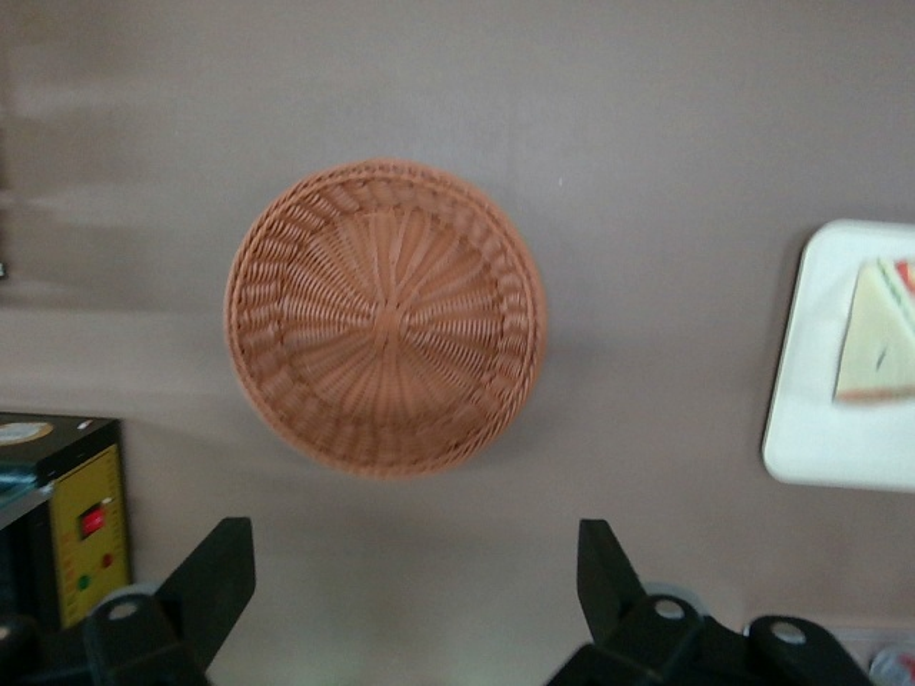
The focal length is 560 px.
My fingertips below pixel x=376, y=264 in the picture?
Yes.

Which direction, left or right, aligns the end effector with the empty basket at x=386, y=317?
Left!

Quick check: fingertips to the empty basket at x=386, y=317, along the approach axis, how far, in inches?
15.3 in along the approach axis.

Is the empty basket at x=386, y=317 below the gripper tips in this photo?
No.

